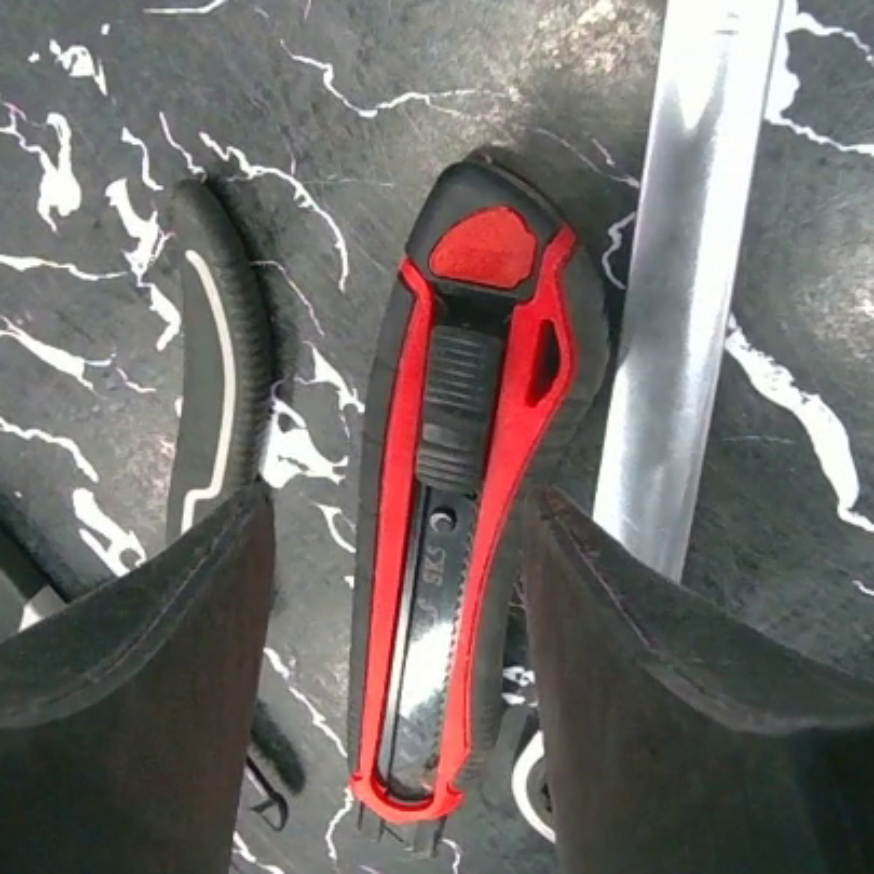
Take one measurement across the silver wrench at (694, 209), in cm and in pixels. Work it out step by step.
Actual size ≈ 1.7 cm
Edge pixels: (640, 200), (744, 219)
Size in pixels = sqrt((744 - 640)^2 + (219 - 200)^2) = 106 px
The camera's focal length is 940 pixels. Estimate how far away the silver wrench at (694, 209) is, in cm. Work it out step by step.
Distance from the camera = focal length * actual size / size in pixels = 940 * 1.7 / 106 = 15.1 cm
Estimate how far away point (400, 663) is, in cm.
19.5
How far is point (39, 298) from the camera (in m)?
0.206
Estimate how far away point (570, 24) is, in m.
0.154
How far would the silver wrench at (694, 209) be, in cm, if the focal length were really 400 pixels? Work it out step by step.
Distance from the camera = focal length * actual size / size in pixels = 400 * 1.7 / 106 = 6.4 cm
